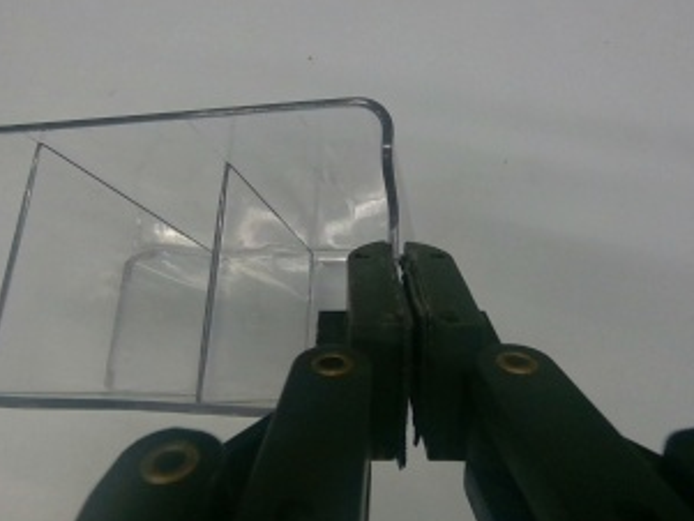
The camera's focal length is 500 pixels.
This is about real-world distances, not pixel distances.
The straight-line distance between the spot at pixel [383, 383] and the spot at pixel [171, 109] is 20.0 centimeters.
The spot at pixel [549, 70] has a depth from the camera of 21.4 centimeters.
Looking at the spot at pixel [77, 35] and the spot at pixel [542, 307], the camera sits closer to the spot at pixel [542, 307].
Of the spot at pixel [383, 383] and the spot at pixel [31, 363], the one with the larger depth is the spot at pixel [31, 363].
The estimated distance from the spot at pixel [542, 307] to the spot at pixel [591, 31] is 12.5 centimeters.
